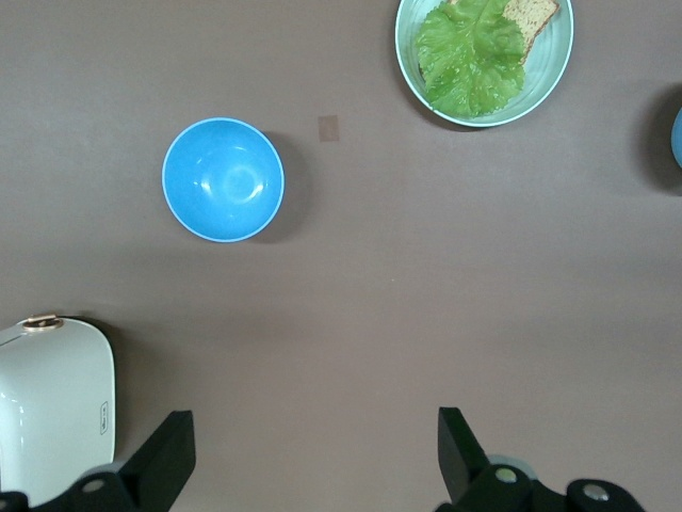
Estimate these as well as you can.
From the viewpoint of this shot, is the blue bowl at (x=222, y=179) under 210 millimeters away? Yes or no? No
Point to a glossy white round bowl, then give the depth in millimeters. Glossy white round bowl not found
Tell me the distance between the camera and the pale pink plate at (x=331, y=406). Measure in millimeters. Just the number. Not visible
